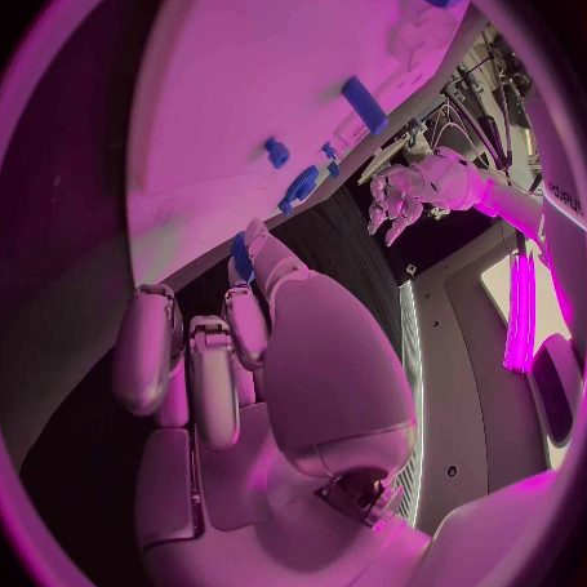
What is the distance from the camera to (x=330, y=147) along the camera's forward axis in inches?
8.17

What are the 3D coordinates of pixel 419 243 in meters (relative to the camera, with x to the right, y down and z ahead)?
(2.197, -0.704, 2.533)

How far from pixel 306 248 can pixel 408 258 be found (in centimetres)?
245.7

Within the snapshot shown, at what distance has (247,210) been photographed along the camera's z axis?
0.205 metres

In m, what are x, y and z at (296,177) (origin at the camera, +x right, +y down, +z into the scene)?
(0.005, -0.137, 0.236)

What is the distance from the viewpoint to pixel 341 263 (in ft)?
4.384

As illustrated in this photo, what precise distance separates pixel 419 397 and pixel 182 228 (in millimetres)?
2004

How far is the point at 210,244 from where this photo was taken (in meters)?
0.199

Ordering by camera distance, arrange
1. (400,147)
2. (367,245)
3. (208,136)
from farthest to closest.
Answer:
(367,245) → (400,147) → (208,136)

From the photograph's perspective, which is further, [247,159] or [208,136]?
[247,159]

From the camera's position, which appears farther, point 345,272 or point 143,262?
point 345,272

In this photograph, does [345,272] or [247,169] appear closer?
[247,169]

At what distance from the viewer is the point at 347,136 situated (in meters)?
0.210

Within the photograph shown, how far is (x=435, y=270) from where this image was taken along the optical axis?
2546 mm

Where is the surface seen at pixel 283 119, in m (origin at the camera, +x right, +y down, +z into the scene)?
(-0.005, -0.088, 0.089)

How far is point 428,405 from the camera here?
122.4 centimetres

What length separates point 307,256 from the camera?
1.035m

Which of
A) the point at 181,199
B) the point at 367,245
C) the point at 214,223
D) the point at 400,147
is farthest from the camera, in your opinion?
the point at 367,245

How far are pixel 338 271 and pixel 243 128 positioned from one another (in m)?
1.244

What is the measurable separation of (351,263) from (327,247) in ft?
1.199

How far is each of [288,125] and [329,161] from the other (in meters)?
0.224

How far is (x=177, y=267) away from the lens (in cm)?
16.8

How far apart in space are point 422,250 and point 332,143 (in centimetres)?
326.4
